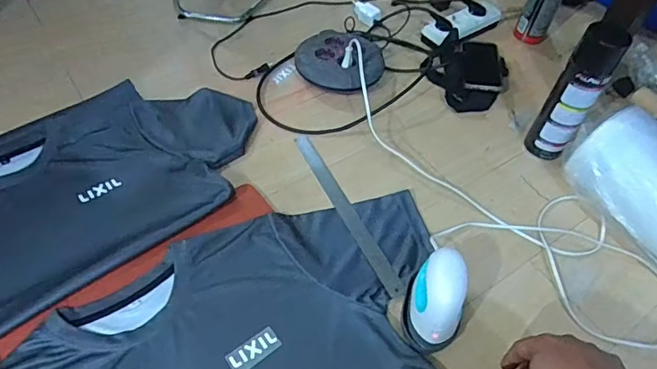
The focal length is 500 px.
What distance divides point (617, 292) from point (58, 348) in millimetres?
755

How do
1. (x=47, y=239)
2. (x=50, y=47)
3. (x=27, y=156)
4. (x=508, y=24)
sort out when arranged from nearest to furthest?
(x=47, y=239) → (x=27, y=156) → (x=50, y=47) → (x=508, y=24)

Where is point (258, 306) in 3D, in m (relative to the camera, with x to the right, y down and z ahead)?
(-0.091, 0.158, 0.646)

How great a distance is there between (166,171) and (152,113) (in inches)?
5.47

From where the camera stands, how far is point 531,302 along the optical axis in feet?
2.28

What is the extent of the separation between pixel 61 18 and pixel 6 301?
63.5 cm

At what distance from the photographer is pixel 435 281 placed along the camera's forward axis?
0.58 meters

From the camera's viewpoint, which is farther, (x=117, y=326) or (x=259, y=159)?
(x=259, y=159)

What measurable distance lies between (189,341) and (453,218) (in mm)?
420

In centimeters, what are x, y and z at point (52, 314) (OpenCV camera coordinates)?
(-34.1, 16.1, 61.6)

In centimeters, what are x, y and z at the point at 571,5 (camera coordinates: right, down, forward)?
(59.4, -43.7, 121.6)

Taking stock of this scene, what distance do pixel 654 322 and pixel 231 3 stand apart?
0.95 metres

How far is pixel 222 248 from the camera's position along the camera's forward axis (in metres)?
0.69

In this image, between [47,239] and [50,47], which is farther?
[50,47]

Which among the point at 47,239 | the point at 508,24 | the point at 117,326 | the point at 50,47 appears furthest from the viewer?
the point at 508,24

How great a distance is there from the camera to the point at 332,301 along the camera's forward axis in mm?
654

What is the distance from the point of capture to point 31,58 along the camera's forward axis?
0.93 m

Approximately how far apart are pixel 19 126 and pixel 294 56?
1.587 feet

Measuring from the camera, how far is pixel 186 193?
0.73 meters

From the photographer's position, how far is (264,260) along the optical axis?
0.68 meters

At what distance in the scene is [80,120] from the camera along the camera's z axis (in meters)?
0.82

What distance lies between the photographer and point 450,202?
2.558 ft
